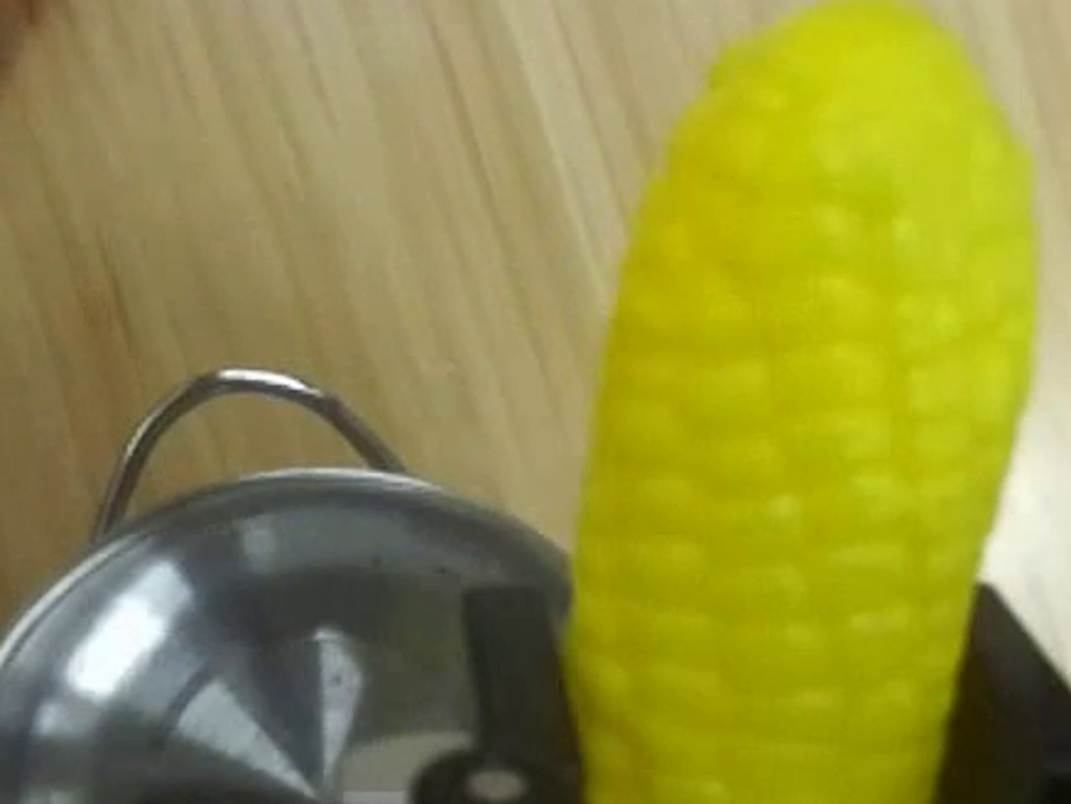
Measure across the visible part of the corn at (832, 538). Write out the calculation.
Real size ≈ 3.3 cm
Endpoints: (582, 488), (981, 569)
Size in pixels = √((981 − 582)² + (569 − 488)²) = 407 px
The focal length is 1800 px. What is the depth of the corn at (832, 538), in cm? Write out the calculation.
Distance = focal length × real size / size in pixels = 1800 × 3.3 / 407 = 14.6 cm
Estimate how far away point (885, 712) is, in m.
0.15
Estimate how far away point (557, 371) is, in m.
0.33
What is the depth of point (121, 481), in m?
0.32
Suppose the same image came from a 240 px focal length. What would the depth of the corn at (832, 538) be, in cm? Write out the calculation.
Distance = focal length × real size / size in pixels = 240 × 3.3 / 407 = 1.9 cm
